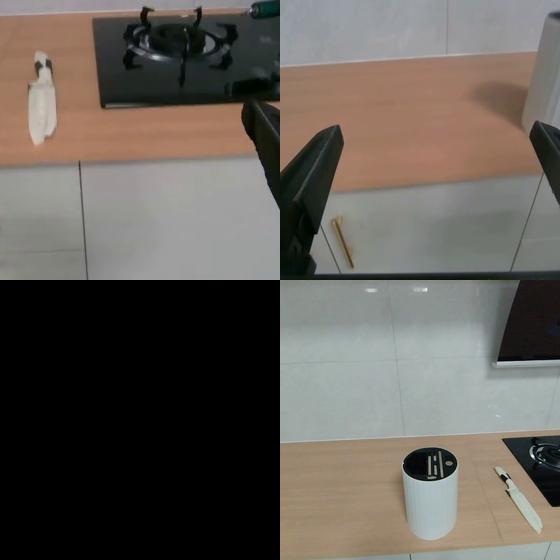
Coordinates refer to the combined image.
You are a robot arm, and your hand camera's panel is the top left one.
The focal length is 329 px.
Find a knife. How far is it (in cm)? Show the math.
Location: (41, 108)
Edge pixels: (28, 97), (55, 97)
Size in pixels = 55 - 28 = 27 px
Actual size: about 4.2 cm
Distance from the camera = focal length * actual size / size in pixels = 329 * 4.2 / 27 = 51.2 cm
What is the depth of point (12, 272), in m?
0.666
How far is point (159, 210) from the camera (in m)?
0.571
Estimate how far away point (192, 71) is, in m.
0.584
